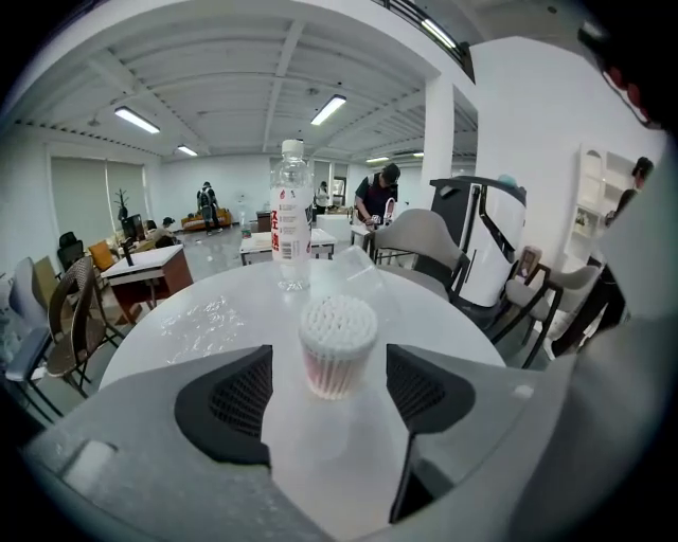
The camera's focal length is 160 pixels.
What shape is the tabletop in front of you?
Round
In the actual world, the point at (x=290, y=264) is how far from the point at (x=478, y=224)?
About 119 cm
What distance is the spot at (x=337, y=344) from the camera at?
About 8 cm
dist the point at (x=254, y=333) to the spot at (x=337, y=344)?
About 14 cm
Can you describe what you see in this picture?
A gripper's two dark-padded jaws are on either side of a container of cotton swabs at a white table with a clear plastic bottle on it, in a large room with chairs, desks and several people.
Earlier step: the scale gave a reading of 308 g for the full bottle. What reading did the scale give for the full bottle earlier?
308 g
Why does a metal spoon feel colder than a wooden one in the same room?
Metal conducts heat away from your hand faster than wood does.
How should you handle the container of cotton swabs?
Grip it gently and keep it upright so the thin plastic isn't crushed and the swabs don't spill.
